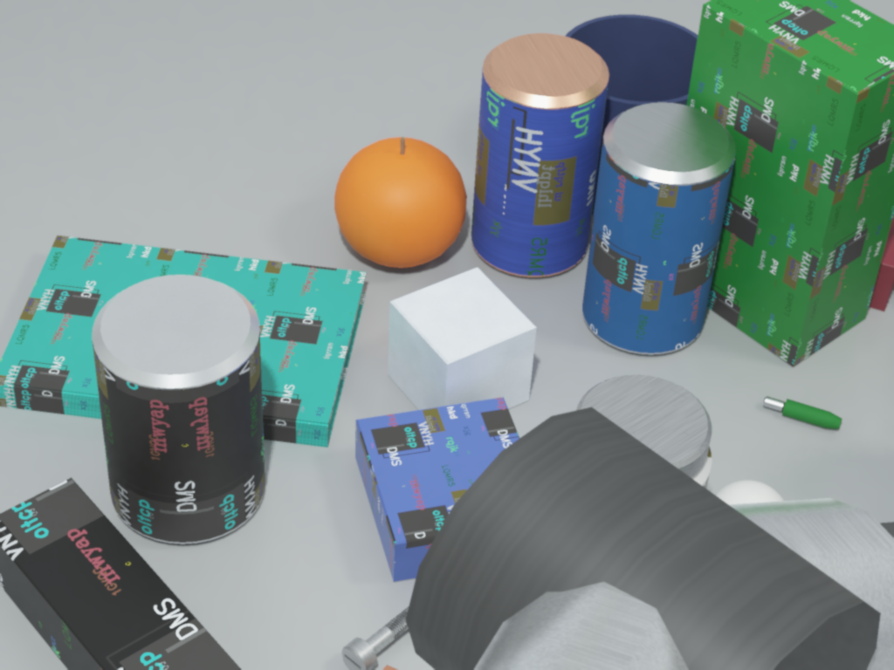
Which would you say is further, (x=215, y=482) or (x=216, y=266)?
(x=216, y=266)

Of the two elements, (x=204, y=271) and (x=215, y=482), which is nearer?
(x=215, y=482)

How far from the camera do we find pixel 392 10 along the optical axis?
3.967 ft

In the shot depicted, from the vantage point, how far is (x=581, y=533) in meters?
0.430

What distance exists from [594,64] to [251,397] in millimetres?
270

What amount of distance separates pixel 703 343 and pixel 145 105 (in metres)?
0.377

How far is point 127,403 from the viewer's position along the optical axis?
80.5cm

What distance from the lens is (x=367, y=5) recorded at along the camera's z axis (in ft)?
3.978

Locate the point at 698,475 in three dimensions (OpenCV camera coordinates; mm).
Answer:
(107, 59, 779)

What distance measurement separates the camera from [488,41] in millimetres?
1188

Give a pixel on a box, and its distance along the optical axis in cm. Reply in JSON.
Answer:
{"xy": [799, 164], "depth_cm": 90.3}

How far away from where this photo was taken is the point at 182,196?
1.057 metres

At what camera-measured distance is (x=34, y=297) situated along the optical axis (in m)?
0.964

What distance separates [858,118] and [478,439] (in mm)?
236

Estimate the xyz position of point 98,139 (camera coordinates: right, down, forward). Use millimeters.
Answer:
(-207, -116, 1093)

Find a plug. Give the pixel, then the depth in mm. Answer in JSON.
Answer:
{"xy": [804, 413], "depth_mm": 938}

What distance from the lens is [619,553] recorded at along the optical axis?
425 millimetres

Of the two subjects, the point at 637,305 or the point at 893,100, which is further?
the point at 637,305

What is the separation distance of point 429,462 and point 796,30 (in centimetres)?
27.4
